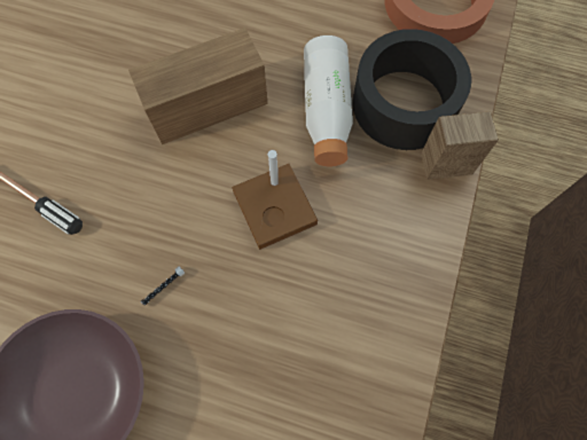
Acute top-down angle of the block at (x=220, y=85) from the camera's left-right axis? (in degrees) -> 24
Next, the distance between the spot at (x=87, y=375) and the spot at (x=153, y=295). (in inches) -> 3.2
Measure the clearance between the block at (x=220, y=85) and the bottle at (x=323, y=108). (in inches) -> 1.4
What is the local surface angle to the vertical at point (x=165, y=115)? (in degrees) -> 0
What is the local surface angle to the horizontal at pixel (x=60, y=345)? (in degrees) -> 29
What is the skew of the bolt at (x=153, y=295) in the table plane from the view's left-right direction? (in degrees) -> 43
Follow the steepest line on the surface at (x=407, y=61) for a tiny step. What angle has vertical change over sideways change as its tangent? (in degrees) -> 90
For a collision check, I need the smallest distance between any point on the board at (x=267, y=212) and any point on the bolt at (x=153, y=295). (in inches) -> 2.6
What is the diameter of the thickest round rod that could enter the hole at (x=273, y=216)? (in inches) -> 0.8
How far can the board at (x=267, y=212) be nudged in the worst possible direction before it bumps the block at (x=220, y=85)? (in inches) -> 2.9
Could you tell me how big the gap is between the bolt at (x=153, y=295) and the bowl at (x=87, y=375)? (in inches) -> 1.2
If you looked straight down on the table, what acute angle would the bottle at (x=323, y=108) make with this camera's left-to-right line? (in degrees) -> 89
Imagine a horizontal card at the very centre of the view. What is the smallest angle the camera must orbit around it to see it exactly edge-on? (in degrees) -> 70
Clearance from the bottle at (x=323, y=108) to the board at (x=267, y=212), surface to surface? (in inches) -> 0.9
